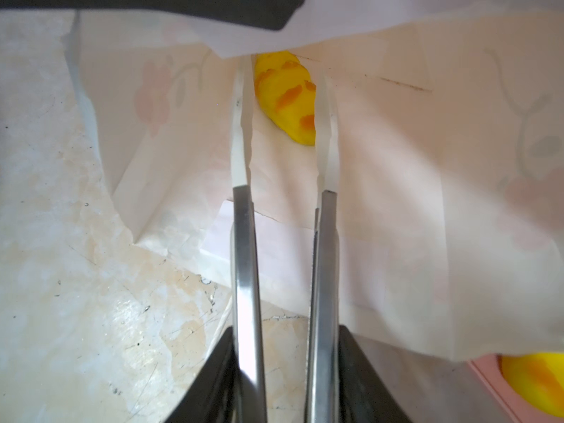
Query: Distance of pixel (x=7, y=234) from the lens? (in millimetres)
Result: 190 mm.
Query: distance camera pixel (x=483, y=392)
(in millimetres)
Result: 170 mm.
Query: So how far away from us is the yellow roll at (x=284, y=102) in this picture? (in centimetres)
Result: 21.5 cm.
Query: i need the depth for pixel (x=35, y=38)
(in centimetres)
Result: 27.5 cm.
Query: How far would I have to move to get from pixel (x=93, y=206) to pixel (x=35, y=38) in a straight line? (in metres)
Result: 0.237 m.
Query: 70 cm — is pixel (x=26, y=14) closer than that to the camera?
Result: Yes.
